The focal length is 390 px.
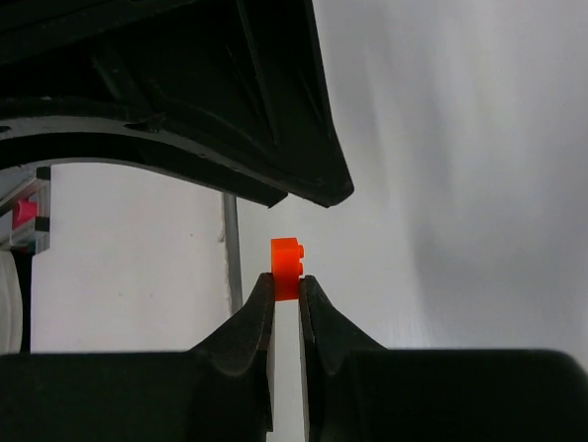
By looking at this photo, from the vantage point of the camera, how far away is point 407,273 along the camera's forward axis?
305 mm

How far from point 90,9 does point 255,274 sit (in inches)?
13.27

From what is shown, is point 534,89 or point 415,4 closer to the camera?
point 534,89

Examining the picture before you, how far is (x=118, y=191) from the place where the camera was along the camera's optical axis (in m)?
0.60

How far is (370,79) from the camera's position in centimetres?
34.4

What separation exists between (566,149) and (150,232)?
47.0cm

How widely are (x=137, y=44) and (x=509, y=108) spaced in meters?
0.26

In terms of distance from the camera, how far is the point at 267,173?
0.416 feet

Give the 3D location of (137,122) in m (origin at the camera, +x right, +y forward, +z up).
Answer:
(-0.040, 0.099, 0.025)

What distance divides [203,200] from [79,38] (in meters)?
0.39

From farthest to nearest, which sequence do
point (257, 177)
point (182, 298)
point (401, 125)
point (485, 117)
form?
point (182, 298)
point (401, 125)
point (485, 117)
point (257, 177)

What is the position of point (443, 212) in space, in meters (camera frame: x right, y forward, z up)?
(0.113, 0.292, 0.006)

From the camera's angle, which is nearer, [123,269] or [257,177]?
[257,177]

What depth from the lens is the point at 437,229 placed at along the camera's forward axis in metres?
0.29

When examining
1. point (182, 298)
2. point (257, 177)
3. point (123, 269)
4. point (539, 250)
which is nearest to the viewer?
point (257, 177)

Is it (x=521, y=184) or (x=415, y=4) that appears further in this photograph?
(x=415, y=4)

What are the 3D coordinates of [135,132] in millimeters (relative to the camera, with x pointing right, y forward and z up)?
(-43, 106, 24)

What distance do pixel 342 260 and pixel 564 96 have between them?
19.9cm

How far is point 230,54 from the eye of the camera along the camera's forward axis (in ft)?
0.39

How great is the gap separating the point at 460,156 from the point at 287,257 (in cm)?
20.3

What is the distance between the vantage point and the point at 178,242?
489 millimetres

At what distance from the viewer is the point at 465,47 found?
0.965ft

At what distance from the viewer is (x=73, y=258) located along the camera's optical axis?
67.5 cm
